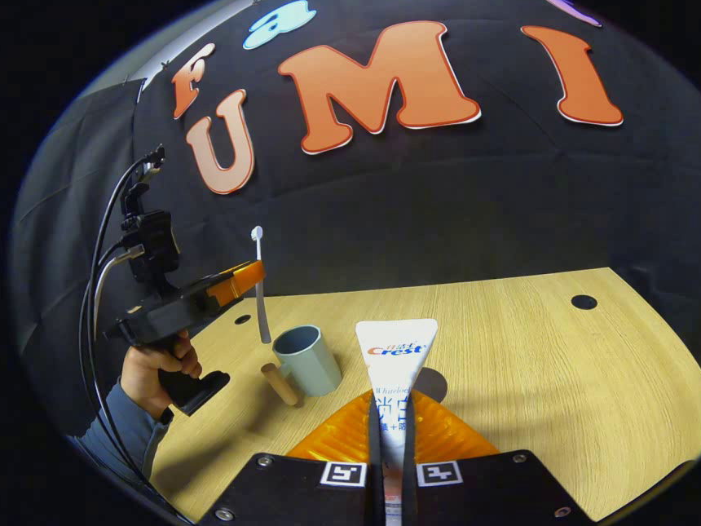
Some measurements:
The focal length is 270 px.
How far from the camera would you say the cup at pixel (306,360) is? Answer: About 319 millimeters.
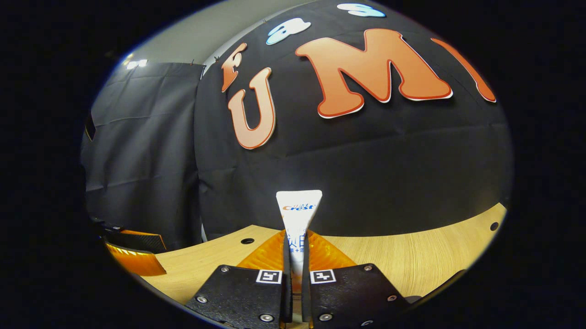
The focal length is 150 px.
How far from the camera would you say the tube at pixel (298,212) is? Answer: About 149 millimeters.
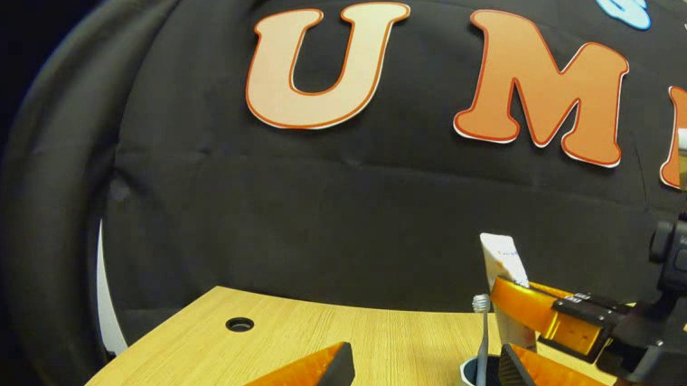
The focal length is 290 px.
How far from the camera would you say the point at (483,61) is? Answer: About 441 millimeters.
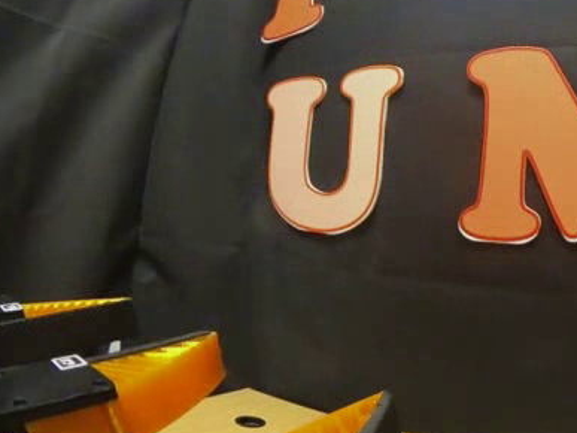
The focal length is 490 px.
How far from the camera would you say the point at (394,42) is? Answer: About 748 millimeters.
